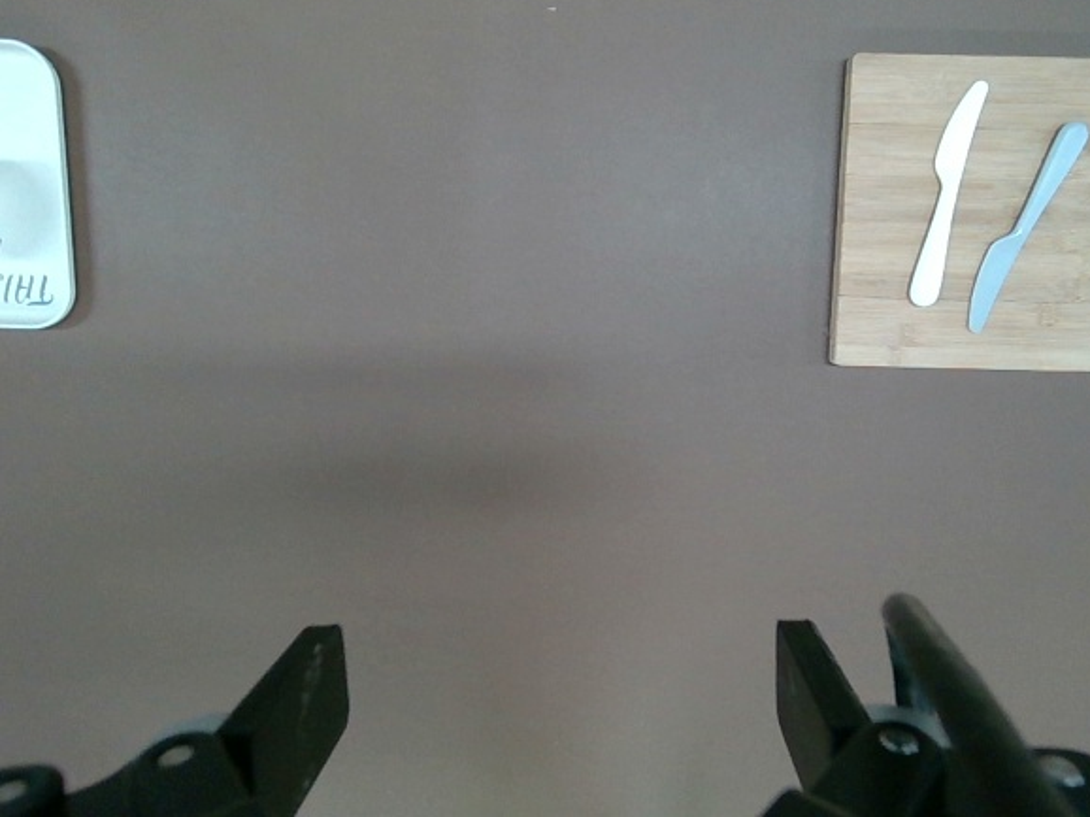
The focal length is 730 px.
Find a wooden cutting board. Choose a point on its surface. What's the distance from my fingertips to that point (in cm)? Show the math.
Where the fingertips would meet: pixel (560, 633), depth ≈ 16.4 cm
Wooden cutting board: pixel (1079, 308), depth ≈ 57.1 cm
Forward = object depth - fingertip depth = 57.1 - 16.4 = 40.7 cm
Right of the fingertips ≈ 38.3 cm
Down from the fingertips ≈ -10.6 cm
Straight-line distance = √(forward² + right² + down²) = √(40.7² + 38.3² + (-10.6)²) = 56.9 cm
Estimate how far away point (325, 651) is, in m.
0.14
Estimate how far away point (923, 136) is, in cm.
55.3
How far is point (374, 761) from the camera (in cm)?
64.1
